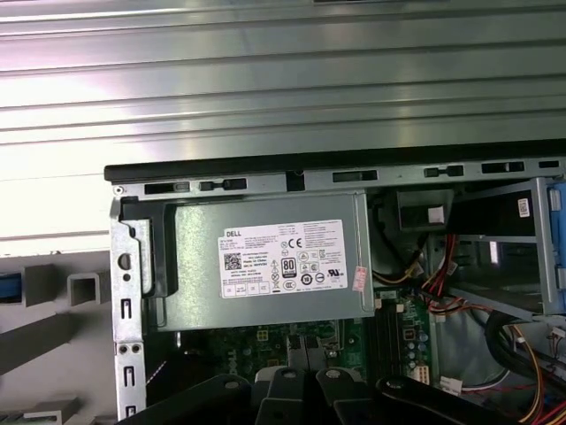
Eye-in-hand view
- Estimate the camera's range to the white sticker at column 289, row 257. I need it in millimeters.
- 216 millimeters
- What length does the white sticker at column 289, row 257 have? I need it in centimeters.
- 7.7 centimeters
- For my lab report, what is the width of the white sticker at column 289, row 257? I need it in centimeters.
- 4.2 centimeters
